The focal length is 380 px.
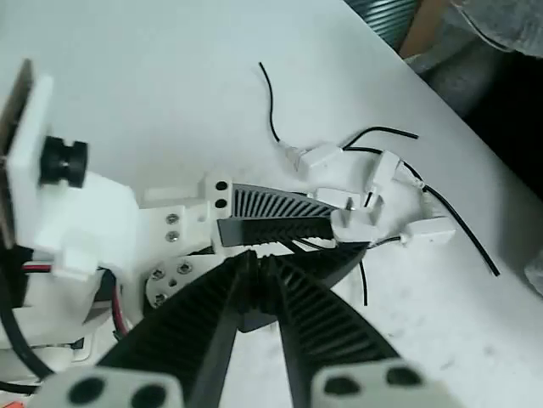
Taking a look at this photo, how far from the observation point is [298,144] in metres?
0.455

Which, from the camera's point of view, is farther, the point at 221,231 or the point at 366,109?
the point at 366,109

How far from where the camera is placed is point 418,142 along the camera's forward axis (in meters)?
0.483

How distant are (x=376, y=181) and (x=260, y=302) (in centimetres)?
33.9

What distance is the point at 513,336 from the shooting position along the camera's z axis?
393 mm

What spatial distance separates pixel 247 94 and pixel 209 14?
0.147 m

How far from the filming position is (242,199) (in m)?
0.181

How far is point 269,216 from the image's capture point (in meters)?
0.180

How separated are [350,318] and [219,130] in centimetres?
37.6

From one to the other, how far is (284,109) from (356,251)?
1.077ft

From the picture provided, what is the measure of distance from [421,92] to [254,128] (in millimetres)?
240

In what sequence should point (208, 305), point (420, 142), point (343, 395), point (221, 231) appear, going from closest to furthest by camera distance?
point (343, 395)
point (208, 305)
point (221, 231)
point (420, 142)

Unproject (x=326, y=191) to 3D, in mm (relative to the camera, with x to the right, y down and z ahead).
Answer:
(53, -14, 428)

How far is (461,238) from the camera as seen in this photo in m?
0.434

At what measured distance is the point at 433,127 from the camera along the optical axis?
0.497 m

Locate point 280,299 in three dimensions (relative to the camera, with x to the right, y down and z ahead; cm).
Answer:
(0.0, 2.7, 10.8)

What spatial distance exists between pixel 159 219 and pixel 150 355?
0.090 meters

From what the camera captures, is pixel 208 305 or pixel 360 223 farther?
pixel 360 223

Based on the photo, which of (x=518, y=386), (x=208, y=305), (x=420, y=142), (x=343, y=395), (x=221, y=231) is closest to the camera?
(x=343, y=395)

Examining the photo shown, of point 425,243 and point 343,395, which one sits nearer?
point 343,395

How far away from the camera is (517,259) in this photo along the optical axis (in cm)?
43.3

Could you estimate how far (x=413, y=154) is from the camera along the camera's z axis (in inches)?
18.65

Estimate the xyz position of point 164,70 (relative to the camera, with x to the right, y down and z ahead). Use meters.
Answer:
(-0.142, -0.164, 0.474)
